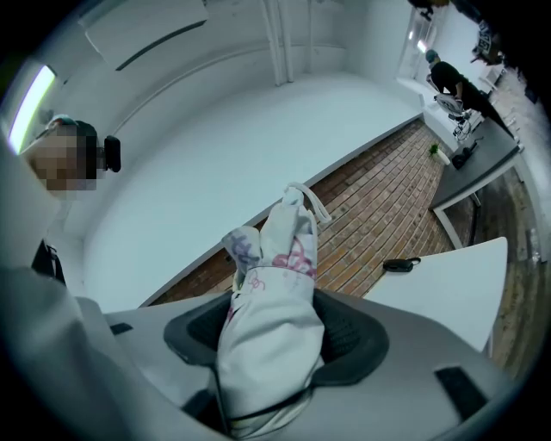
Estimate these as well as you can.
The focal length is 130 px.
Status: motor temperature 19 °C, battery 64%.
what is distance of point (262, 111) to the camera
93.4 cm.
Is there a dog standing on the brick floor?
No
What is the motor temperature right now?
The motor temperature is 19 °C.
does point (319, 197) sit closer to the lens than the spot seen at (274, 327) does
No.
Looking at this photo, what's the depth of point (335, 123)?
80.5 cm.
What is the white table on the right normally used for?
It is normally used for putting things on or working at.
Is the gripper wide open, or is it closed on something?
Closed on something
